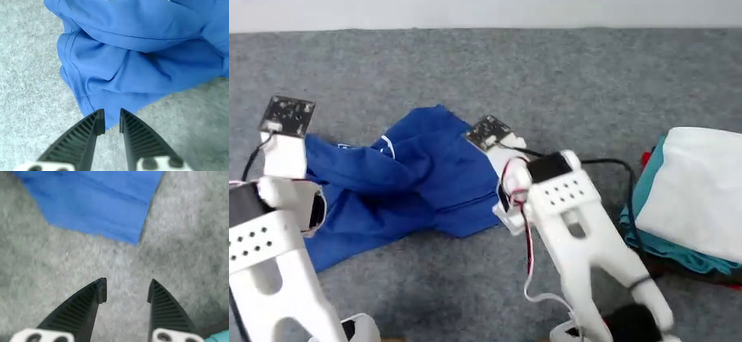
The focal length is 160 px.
| dist the blue shirt @ 97,203 to pixel 32,189 | 6 cm |
| estimated 3D distance, pixel 21,192 to pixel 65,222 | 5 cm |
| measured distance pixel 131,210 to pixel 64,232 | 7 cm |
| Euclidean pixel 72,192–pixel 119,333 | 18 cm |
| pixel 32,189 distance to camera | 16 cm |
| the blue shirt @ 97,203 distance to camera | 16 cm |
